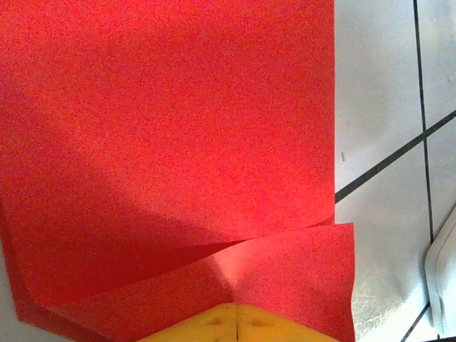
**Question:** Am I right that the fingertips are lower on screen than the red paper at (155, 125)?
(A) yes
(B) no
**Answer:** A

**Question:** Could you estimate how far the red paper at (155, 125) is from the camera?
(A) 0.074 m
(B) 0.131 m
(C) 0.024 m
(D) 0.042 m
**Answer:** A

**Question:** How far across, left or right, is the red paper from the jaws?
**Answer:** Left by 0.018 m.

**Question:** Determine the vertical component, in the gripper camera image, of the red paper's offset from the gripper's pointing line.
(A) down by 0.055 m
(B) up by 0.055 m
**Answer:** B

